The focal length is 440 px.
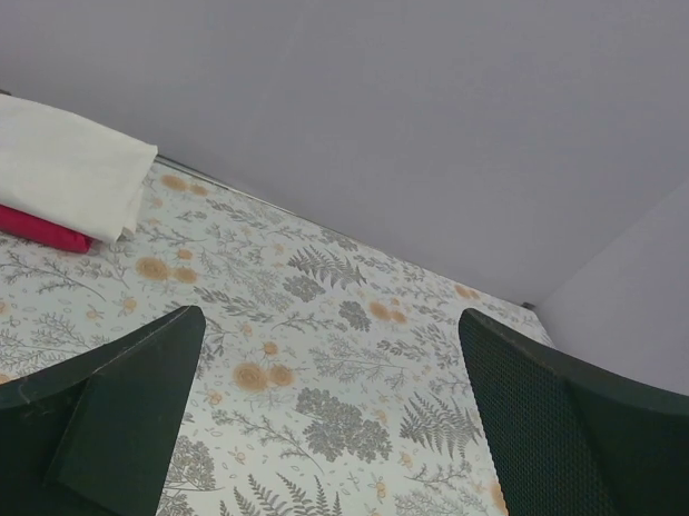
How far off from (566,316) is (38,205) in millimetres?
1043

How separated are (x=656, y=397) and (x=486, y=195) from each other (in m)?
0.841

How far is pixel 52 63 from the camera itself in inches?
24.50

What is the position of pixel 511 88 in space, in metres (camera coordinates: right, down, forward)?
(0.282, -0.286, 0.745)

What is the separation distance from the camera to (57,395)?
0.073 metres

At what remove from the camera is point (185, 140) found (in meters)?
0.726

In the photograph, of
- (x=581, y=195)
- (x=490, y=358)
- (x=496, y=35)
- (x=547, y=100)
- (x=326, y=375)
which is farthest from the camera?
(x=581, y=195)

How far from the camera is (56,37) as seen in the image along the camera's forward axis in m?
0.601

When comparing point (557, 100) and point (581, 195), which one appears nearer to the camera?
point (557, 100)

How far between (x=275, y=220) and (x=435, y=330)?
33.8 centimetres

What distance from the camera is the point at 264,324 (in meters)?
0.559

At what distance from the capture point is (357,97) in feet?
2.366

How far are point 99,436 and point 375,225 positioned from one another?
2.666 ft

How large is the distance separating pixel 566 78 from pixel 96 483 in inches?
33.88

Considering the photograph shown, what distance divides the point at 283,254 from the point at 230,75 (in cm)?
28.9

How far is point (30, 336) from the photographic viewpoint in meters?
0.389

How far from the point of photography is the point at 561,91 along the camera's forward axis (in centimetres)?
75.9

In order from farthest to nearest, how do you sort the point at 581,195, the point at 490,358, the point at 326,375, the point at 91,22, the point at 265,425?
the point at 581,195
the point at 91,22
the point at 326,375
the point at 265,425
the point at 490,358

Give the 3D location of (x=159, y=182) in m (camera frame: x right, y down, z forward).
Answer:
(-0.282, -0.114, 0.657)

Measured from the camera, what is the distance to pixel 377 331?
0.675 m

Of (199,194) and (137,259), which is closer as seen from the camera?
(137,259)

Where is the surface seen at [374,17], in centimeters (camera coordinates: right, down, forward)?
(4.4, -35.7, 65.0)

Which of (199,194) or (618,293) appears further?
(618,293)
